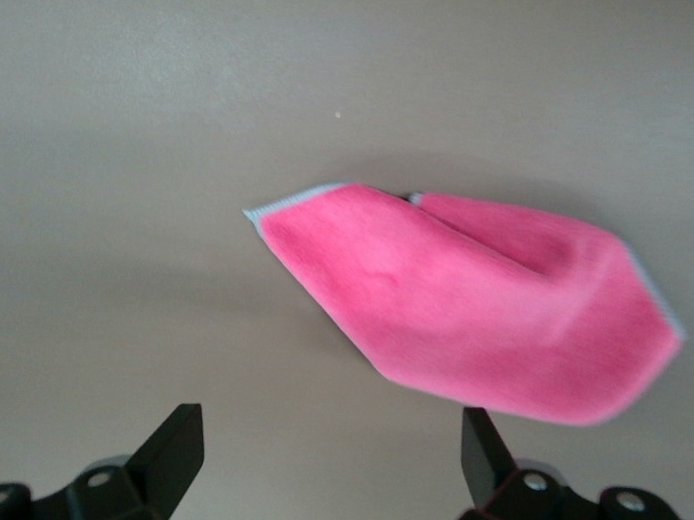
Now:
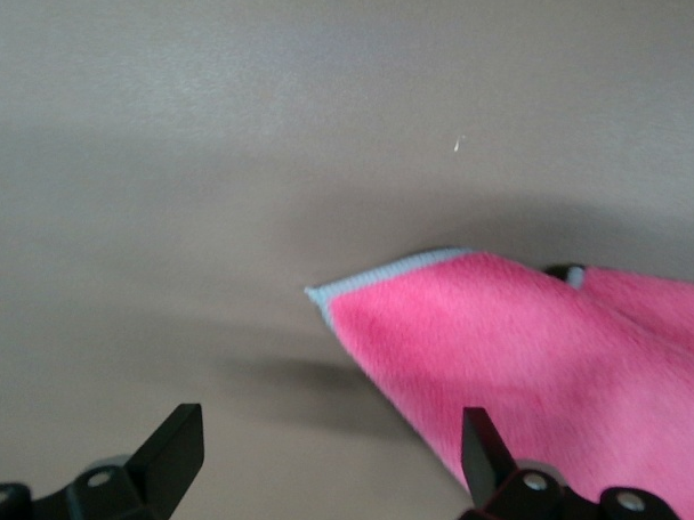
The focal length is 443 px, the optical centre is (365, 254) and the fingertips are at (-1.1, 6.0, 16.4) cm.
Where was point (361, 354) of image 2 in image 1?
[282, 254]
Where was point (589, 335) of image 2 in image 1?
[417, 233]
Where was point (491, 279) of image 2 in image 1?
[360, 201]
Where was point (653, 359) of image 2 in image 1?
[452, 245]
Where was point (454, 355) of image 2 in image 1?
[341, 252]
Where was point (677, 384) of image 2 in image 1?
[469, 262]
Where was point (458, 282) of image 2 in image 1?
[341, 204]
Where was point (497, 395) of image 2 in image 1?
[368, 278]
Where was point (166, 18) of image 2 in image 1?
[143, 31]
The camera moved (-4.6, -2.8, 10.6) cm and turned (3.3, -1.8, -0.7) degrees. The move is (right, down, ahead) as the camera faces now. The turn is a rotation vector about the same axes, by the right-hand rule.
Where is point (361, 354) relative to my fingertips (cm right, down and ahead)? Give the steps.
Same point in image 1: (282, 254)
Lens distortion: small
With the camera's turn undone = (282, 254) rotated by (-3.3, 1.8, 0.7) degrees = (296, 279)
Disparity in y = 279 − 354 = -75 px
Pixels from centre = 279 − 254 = 25 px
Depth = (focal length × move down − pixels from centre × move ahead) ÷ disparity = (443 × (-2.8) − 25 × 10.6) ÷ (-75) = (-1240.4 − 265) ÷ (-75) = -1505.4 ÷ (-75) = 20.1 cm
Right of the camera = (x − centre x) × depth ÷ focal length = (361 − 365) × 20.1 ÷ 443 = -0.2 cm
Down from the camera = (y − centre y) × depth ÷ focal length = (354 − 254) × 20.1 ÷ 443 = 4.5 cm
From the fingertips = (right, down, depth) − fingertips = (-0.2, 4.5, 20.1) − (-1.1, 6.0, 16.4) = (0.9, -1.5, 3.7) cm
Would closing now pinch that exact spot? no
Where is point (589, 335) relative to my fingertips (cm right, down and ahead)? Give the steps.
Same point in image 1: (417, 233)
Lens distortion: small
With the camera's turn undone = (417, 233) rotated by (-3.3, 1.8, 0.7) degrees = (431, 259)
Disparity in x = 431 − 589 = -158 px
Pixels from centre = 431 − 365 = 66 px
Depth = (focal length × move right − pixels from centre × move ahead) ÷ disparity = (443 × (-4.6) − 66 × 10.6) ÷ (-158) = (-2037.8 − 699.6) ÷ (-158) = -2737.4 ÷ (-158) = 17.3 cm
Right of the camera = (x − centre x) × depth ÷ focal length = (589 − 365) × 17.3 ÷ 443 = 8.7 cm
Down from the camera = (y − centre y) × depth ÷ focal length = (335 − 254) × 17.3 ÷ 443 = 3.2 cm
From the fingertips = (right, down, depth) − fingertips = (8.7, 3.2, 17.3) − (-1.1, 6.0, 16.4) = (9.8, -2.8, 0.9) cm
Would closing now pinch that exact spot? no
